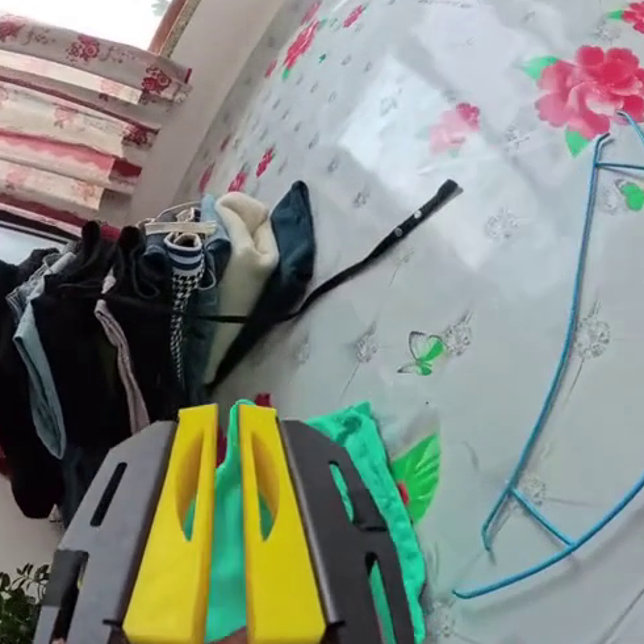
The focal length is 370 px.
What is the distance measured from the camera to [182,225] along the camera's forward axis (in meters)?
0.513

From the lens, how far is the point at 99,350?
1.555 feet

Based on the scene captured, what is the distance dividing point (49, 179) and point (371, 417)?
5.339ft

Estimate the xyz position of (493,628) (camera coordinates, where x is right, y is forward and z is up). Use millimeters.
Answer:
(134, 185, -187)

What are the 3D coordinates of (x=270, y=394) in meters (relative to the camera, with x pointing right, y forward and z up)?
(-0.072, 0.515, -0.102)

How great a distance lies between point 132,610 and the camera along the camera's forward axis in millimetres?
44

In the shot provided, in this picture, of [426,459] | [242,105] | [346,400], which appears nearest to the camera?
[426,459]

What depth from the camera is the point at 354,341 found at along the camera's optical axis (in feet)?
1.389

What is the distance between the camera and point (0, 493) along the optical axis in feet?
3.465

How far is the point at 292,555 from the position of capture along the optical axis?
6.4 centimetres

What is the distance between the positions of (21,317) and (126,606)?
0.541 m

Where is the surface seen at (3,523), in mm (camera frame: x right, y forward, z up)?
(-1323, 980, -810)

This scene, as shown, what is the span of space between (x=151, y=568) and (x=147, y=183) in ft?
5.650

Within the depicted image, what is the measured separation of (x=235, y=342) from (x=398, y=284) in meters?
0.309

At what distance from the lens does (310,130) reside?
2.384 feet

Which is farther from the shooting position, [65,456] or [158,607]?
[65,456]

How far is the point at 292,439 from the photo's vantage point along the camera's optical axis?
0.097 metres

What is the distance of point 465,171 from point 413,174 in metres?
0.079

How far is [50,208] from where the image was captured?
1.327m

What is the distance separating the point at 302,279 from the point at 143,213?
1364 millimetres

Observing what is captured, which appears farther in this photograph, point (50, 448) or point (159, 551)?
point (50, 448)

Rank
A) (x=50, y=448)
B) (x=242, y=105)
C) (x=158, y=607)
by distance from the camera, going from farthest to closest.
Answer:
1. (x=242, y=105)
2. (x=50, y=448)
3. (x=158, y=607)

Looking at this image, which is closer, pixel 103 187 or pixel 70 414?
pixel 70 414
